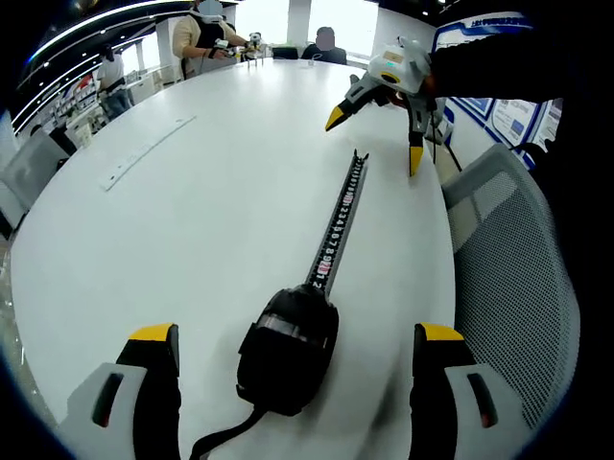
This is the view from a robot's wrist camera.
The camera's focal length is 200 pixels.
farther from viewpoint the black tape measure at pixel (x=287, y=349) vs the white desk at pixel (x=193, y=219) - The white desk.
